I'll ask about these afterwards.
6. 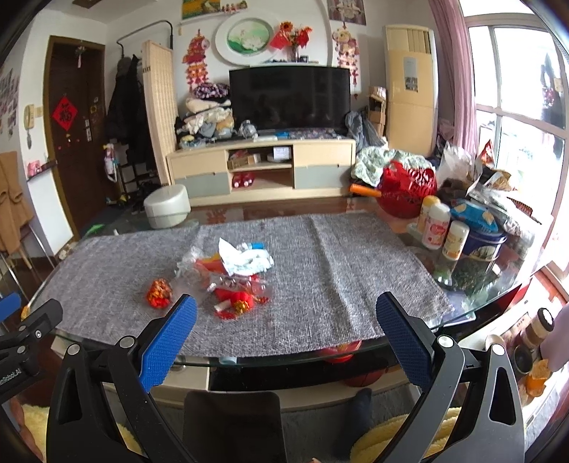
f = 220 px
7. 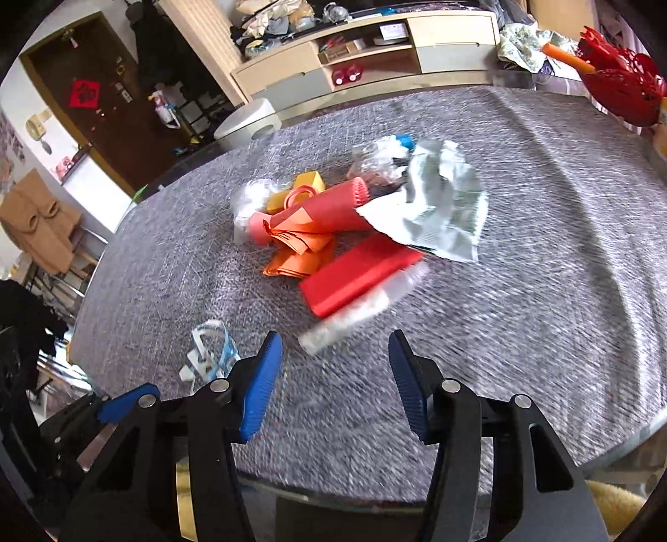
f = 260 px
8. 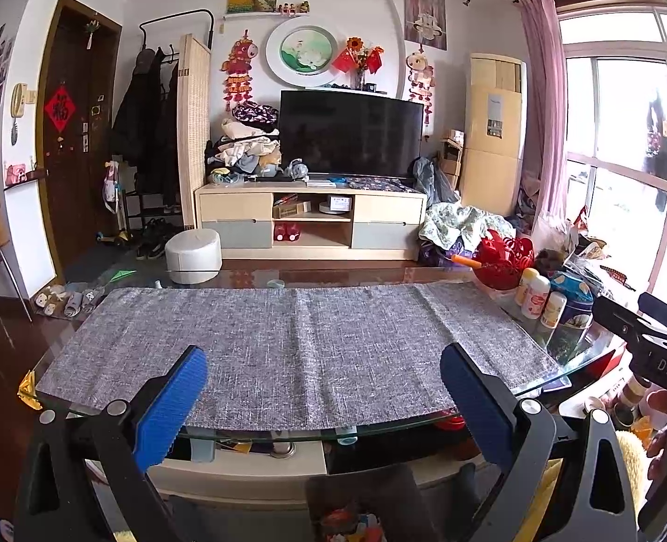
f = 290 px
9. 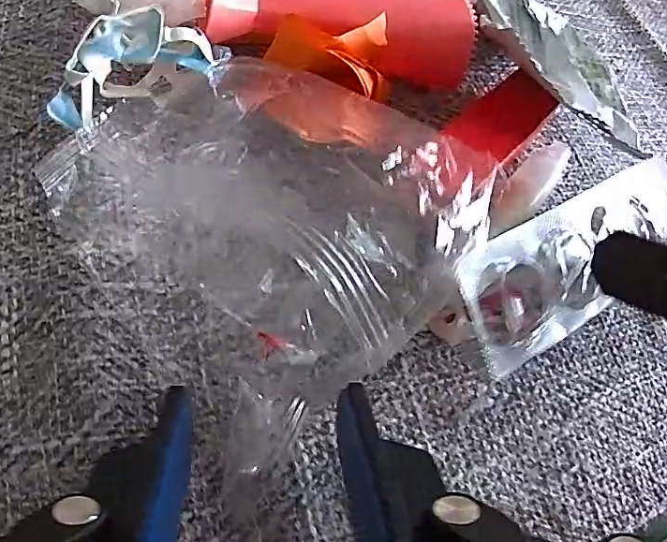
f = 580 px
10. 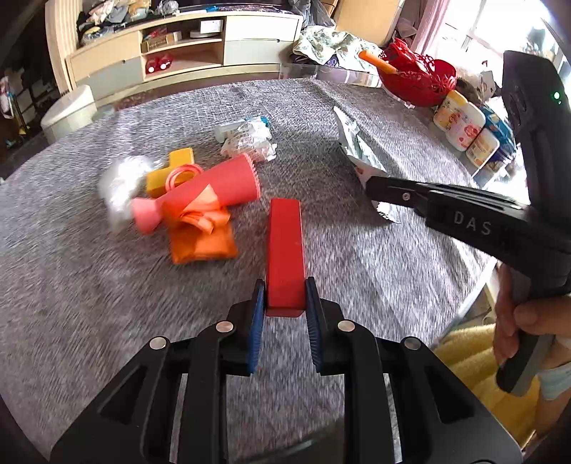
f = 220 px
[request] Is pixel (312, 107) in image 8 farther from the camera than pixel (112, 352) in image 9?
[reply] yes
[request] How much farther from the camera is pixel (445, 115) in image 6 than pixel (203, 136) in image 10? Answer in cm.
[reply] 118.6 cm
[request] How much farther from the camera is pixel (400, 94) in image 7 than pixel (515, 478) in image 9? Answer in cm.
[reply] 14.1 cm
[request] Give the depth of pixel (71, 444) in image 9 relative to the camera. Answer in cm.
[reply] 11.6 cm
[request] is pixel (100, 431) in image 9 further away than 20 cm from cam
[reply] no
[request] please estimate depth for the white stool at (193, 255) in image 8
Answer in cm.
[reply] 128.4 cm
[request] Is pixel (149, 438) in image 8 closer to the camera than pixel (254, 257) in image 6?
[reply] yes
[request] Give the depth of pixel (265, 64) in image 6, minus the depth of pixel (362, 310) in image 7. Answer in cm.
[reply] 146.5 cm
